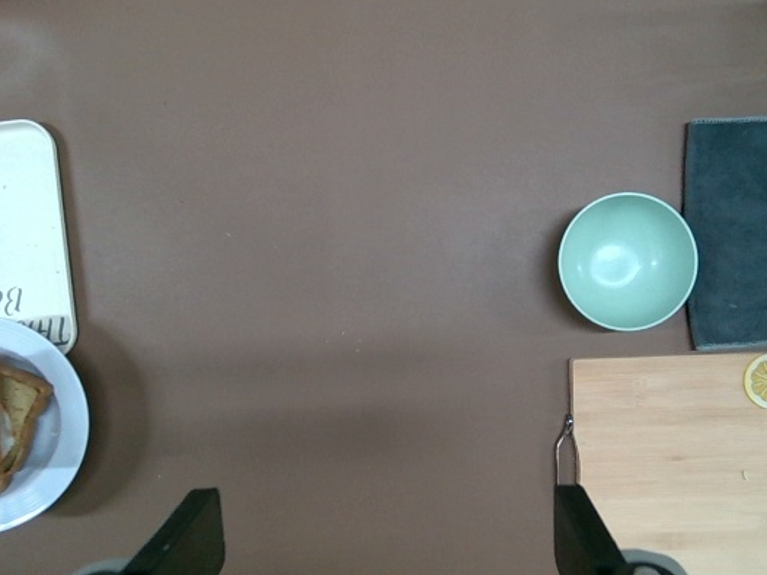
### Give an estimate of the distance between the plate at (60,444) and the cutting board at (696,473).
67.0 centimetres.

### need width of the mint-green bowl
13.1 centimetres.

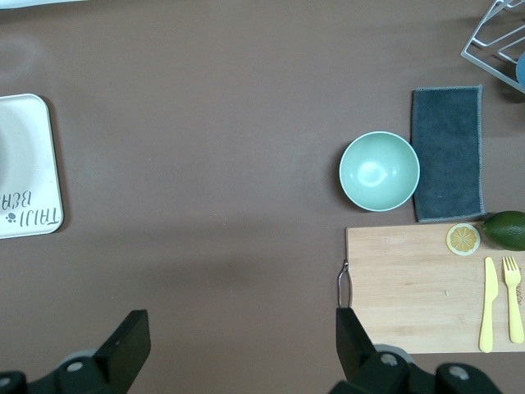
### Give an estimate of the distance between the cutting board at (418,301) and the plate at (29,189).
75.8 centimetres.

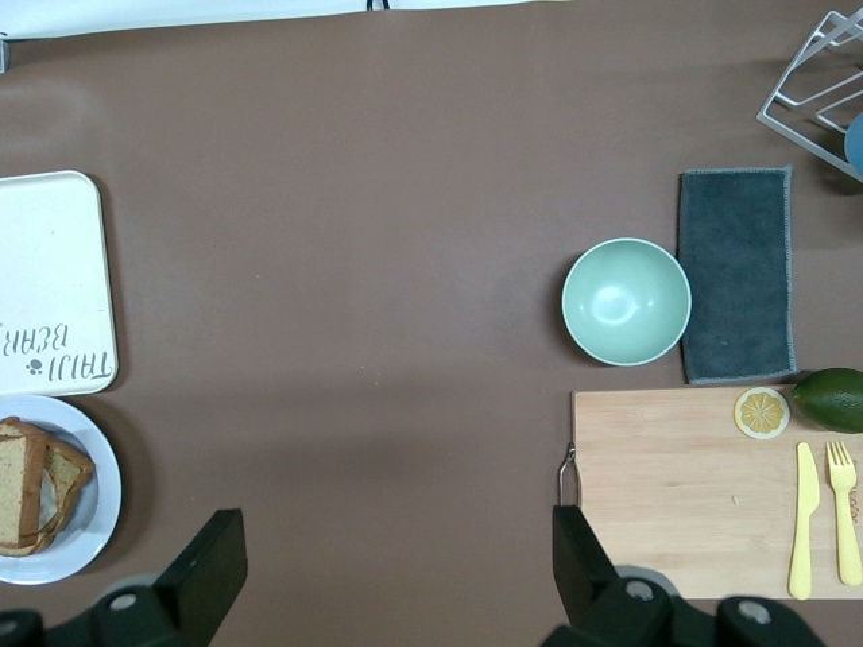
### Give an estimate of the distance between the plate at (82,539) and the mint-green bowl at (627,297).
68.5 centimetres.

